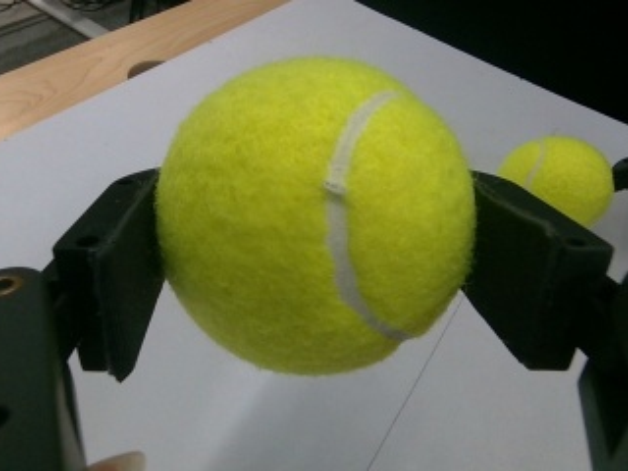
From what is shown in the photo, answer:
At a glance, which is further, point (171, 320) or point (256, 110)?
point (171, 320)

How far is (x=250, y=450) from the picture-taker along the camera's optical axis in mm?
189

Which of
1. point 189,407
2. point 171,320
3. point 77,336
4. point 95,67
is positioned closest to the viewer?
point 77,336

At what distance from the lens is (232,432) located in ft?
0.629

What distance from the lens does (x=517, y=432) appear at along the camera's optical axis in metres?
0.220

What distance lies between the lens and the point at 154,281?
0.315ft

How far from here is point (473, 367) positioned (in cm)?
23.8

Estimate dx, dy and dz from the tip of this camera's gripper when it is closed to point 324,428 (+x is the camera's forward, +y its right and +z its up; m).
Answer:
(0.093, 0.009, -0.096)

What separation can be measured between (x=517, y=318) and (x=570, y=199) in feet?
0.689

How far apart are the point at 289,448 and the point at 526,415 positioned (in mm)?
125

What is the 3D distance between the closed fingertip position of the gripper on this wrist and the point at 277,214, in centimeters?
3.3

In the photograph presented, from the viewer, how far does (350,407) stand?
8.25 inches

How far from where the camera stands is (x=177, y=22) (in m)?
0.449

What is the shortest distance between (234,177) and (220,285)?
2.2 cm

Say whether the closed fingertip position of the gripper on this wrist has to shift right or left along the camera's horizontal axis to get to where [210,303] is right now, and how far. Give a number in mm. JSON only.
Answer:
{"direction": "left", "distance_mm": 17}

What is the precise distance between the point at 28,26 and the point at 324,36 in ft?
5.442

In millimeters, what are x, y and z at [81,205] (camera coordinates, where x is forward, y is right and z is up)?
(252, -144, 19)

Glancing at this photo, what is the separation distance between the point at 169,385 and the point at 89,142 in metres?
0.186

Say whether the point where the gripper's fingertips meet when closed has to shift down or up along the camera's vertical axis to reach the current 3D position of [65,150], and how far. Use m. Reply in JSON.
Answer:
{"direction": "up", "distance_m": 0.054}

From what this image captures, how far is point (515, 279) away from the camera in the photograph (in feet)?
0.295

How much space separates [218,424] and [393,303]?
5.72 inches

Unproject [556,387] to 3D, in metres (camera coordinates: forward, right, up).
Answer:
(0.241, 0.131, -0.083)

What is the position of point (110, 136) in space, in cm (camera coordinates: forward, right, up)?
(29.4, -14.6, 7.1)

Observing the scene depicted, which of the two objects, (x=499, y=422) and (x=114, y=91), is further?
(x=114, y=91)

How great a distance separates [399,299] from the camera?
82 millimetres

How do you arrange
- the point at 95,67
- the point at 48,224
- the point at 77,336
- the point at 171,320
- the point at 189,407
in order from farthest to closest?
the point at 95,67 > the point at 48,224 > the point at 171,320 > the point at 189,407 > the point at 77,336
